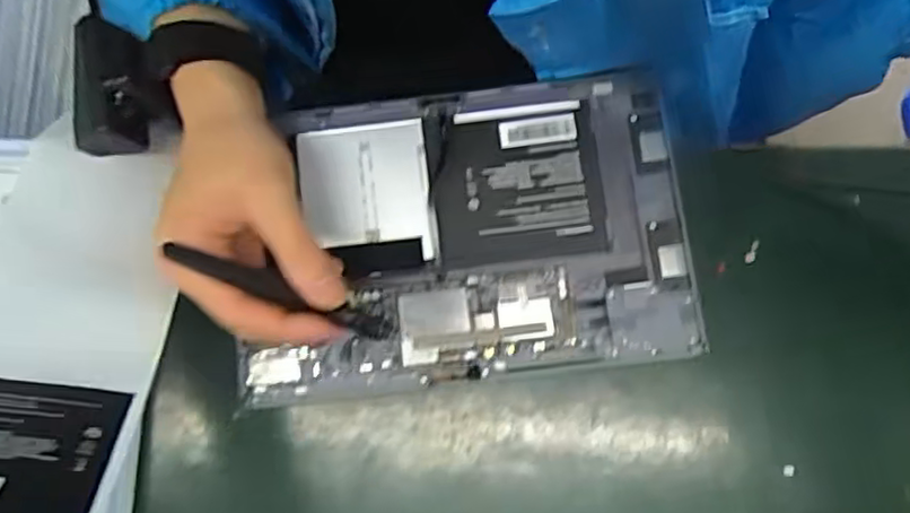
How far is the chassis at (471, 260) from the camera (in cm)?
42.2
